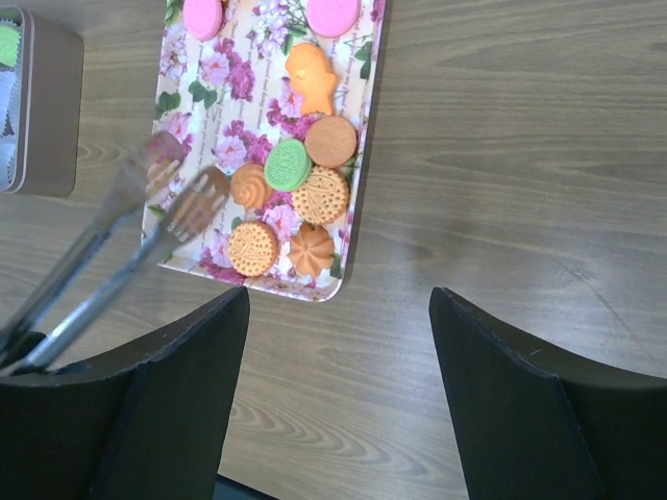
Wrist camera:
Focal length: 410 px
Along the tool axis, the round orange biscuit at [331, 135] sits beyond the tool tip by 19.3 cm.
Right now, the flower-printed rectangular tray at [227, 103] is 28.5 cm from the gripper tips.
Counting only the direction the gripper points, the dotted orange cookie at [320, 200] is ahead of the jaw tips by 15.8 cm.
